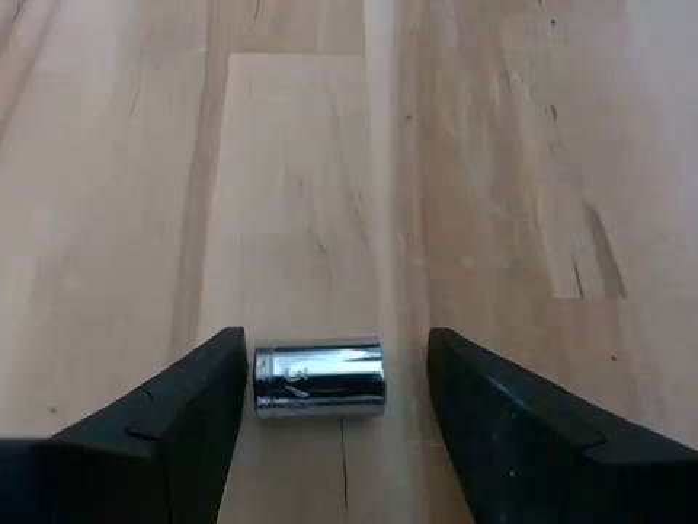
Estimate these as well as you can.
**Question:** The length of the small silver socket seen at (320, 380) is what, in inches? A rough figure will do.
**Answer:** 1 in.

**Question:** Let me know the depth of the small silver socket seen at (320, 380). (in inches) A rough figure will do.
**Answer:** 4 in.

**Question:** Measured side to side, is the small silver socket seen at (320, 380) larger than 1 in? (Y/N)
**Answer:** N.

